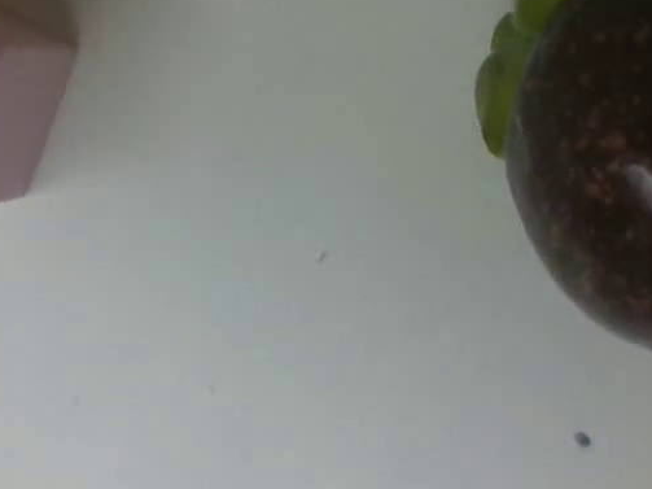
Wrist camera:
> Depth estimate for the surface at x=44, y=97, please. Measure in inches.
9.7 in.
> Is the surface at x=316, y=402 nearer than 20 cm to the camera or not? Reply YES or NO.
NO.
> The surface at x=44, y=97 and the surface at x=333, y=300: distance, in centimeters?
7.4 cm.
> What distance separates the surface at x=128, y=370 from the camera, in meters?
0.254 m.
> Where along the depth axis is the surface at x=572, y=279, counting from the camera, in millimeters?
167 mm.
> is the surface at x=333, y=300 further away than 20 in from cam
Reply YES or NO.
NO.
